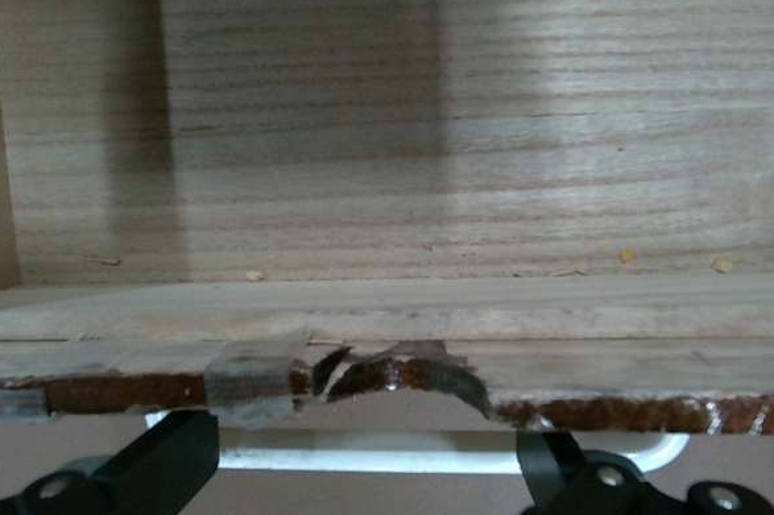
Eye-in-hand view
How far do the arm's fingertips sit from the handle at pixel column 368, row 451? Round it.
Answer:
I'd put it at 3 cm.
